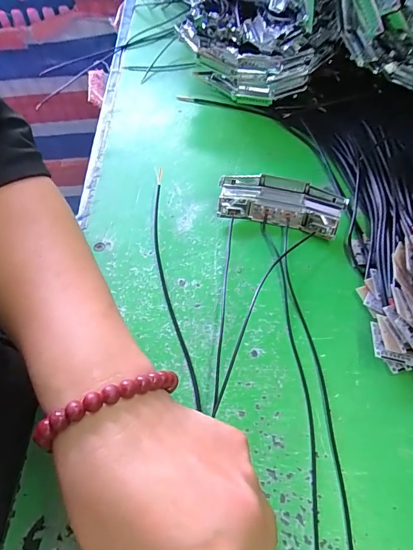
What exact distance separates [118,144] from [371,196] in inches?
9.60

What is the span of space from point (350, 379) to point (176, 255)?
156 mm

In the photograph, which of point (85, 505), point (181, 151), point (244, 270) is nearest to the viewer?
point (85, 505)

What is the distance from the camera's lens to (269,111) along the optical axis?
39.5cm

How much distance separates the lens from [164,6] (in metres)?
0.520

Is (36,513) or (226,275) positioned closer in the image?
(36,513)

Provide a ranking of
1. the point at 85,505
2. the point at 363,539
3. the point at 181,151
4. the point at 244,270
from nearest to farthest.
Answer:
1. the point at 85,505
2. the point at 363,539
3. the point at 244,270
4. the point at 181,151

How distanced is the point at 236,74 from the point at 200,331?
26.8 cm

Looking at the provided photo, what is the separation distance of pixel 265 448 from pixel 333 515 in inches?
1.89

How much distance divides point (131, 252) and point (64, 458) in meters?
0.183

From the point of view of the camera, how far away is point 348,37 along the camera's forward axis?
32.9 cm

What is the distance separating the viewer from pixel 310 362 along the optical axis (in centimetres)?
25.8

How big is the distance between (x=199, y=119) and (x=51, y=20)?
583 millimetres

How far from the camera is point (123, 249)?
316mm

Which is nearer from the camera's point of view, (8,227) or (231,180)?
(8,227)

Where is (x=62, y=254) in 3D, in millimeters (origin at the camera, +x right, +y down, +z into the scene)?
(-82, -12, 220)

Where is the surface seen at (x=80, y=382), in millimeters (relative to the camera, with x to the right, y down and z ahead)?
(-54, 46, 167)

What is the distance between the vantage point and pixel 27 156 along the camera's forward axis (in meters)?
0.243

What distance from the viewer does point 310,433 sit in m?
0.233

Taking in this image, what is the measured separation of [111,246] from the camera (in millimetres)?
319

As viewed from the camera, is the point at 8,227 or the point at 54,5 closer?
the point at 8,227

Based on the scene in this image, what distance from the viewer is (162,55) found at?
45.6cm

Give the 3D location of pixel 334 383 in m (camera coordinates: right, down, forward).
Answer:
(0.083, 0.070, 0.250)
